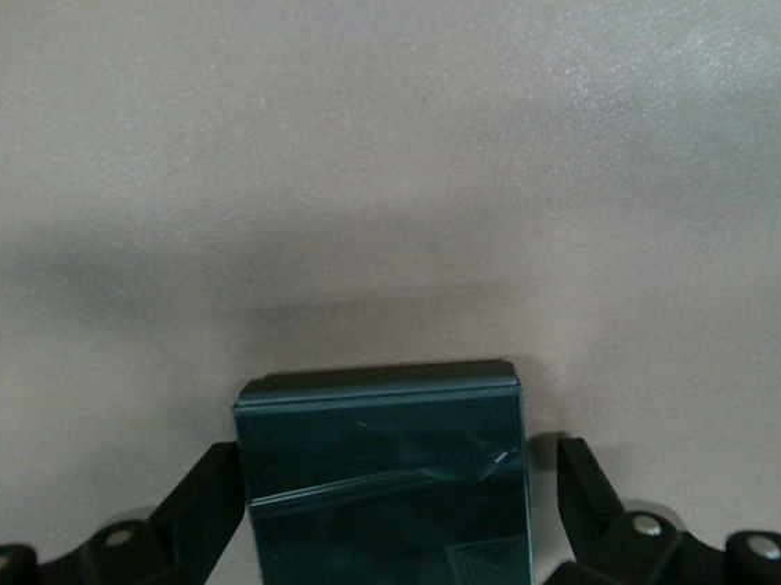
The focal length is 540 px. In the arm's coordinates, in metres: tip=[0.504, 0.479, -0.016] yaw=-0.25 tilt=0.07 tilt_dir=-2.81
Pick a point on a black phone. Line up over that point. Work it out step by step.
Black phone: at (380, 476)
Where the gripper would land: (400, 450)
Error right in the image ≈ 0.000 m
Error up in the image ≈ 0.013 m (as if seen from straight overhead; perspective puts the point's pixel below the landing spot)
Image right, in the arm's axes = (cos(yaw), sin(yaw)) = (cos(-0.25), sin(-0.25)) = (0.969, -0.247)
Image up, in the arm's axes = (-sin(yaw), cos(yaw)) = (0.247, 0.969)
Move = error right × image right + error up × image up = 0.000 × (0.969, -0.247) + 0.013 × (0.247, 0.969) = (0.003, 0.013) m
Goal = tip + move = (0.504, 0.479) + (0.003, 0.013) = (0.507, 0.492) m
Distance to move = √(0.003² + 0.013²) = 0.013 m
Lined up before moving (within 0.02 m)? 0.013 < 0.02, so yes
